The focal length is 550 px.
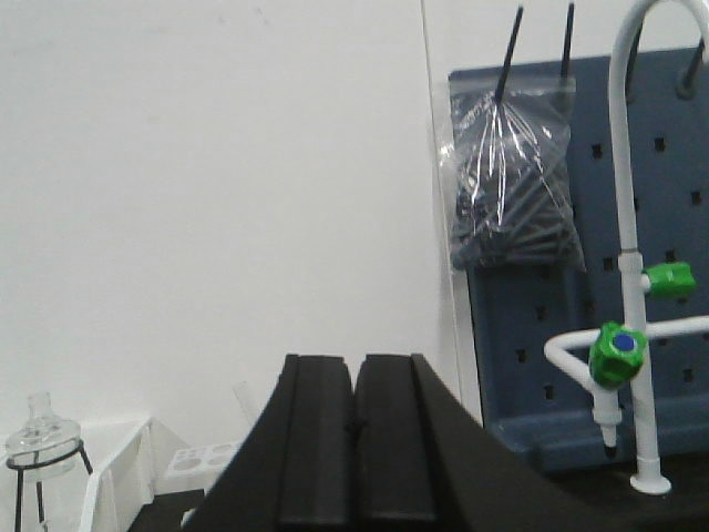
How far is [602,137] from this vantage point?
2.588 feet

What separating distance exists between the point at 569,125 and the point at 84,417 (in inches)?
31.92

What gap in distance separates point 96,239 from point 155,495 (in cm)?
37.5

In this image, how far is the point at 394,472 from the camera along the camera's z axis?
82 mm

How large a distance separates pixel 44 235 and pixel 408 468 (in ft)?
2.74

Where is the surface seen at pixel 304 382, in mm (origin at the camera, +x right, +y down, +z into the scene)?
(-9, 25, 103)

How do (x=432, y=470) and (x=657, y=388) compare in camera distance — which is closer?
(x=432, y=470)

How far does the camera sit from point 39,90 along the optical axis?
783 mm

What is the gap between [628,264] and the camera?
630 mm

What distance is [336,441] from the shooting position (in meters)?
0.09

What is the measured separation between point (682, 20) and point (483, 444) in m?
0.95

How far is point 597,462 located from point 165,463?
0.60 metres

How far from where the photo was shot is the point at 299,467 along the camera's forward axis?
0.08 metres

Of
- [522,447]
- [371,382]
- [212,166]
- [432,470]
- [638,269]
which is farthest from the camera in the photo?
[212,166]

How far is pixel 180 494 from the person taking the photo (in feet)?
2.58

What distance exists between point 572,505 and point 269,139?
2.521 feet

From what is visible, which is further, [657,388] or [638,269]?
[657,388]

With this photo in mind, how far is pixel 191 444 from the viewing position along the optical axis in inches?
32.12

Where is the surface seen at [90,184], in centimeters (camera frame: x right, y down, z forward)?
(-37.4, -9.2, 79.0)

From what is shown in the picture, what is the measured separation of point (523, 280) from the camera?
0.79 m

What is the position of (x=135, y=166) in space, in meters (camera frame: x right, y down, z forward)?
(-0.311, -0.118, 0.793)

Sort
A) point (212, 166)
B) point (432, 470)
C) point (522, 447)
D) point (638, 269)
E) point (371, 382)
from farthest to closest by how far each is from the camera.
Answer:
point (212, 166)
point (522, 447)
point (638, 269)
point (371, 382)
point (432, 470)

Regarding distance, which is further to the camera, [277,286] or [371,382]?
[277,286]
